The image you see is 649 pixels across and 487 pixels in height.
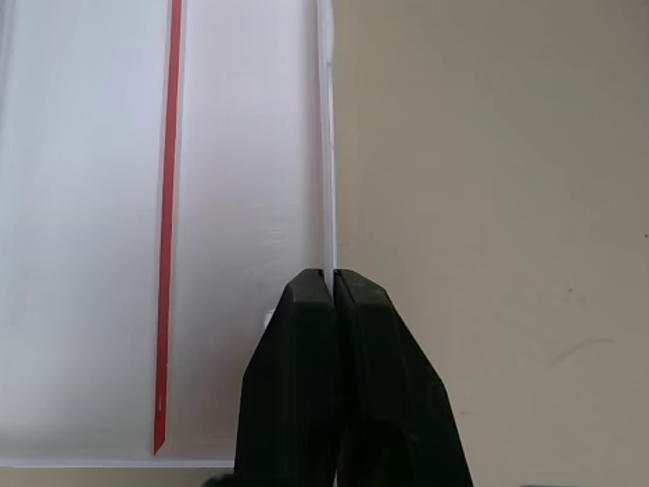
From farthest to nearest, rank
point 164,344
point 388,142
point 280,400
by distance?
point 388,142
point 164,344
point 280,400

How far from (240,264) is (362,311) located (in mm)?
46

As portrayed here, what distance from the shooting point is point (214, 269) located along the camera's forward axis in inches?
5.15

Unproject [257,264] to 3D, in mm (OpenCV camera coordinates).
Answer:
(-16, 5, 132)

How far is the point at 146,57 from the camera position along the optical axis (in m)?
0.144

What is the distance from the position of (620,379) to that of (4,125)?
0.536 ft

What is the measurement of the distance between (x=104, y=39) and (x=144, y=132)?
30 mm

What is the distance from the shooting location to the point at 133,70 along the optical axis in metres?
0.143

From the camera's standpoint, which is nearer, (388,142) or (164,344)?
(164,344)

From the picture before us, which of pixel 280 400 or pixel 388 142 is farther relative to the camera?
pixel 388 142

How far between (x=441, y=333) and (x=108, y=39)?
0.116 m

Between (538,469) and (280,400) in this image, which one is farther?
(538,469)

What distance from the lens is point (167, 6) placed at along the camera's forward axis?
149 millimetres

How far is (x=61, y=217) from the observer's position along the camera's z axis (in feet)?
0.428

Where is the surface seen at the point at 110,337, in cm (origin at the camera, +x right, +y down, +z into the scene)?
(-5.0, 2.2, 12.4)

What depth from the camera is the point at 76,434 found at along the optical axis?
118 millimetres

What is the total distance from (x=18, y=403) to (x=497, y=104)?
0.469 feet

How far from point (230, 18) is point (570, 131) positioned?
0.314ft

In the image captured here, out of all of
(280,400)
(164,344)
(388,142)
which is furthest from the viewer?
(388,142)

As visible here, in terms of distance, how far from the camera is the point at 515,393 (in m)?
0.133

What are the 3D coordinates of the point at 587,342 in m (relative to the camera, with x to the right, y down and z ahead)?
(0.063, 0.024, 0.135)

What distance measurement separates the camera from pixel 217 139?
0.140 meters

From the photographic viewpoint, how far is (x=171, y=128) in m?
0.140
